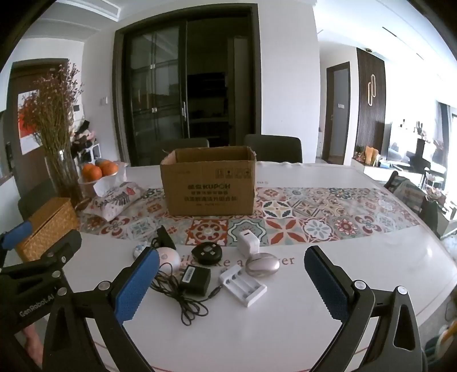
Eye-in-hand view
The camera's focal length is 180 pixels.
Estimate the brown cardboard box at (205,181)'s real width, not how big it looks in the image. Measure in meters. 0.226
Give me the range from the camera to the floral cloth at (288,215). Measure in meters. 0.464
